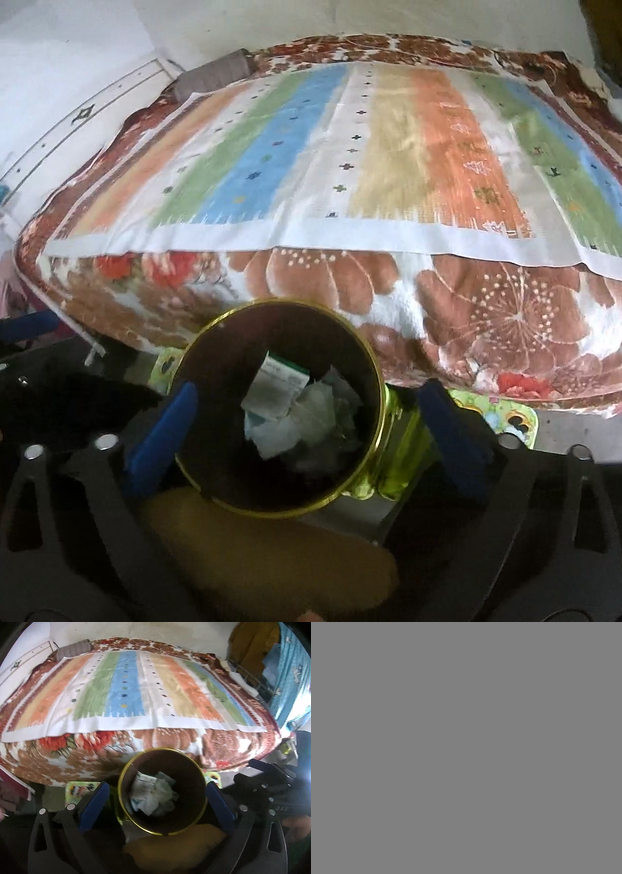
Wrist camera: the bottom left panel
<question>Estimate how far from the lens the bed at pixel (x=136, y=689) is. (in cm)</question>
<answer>39</answer>
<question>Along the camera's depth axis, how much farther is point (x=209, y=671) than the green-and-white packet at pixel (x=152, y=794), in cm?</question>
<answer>40</answer>
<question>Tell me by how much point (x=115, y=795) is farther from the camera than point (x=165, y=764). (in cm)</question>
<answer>17</answer>
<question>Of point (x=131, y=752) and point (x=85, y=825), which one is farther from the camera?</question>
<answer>point (x=131, y=752)</answer>
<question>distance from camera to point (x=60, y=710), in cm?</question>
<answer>27</answer>
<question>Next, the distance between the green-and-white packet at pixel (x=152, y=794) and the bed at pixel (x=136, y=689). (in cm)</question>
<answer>38</answer>
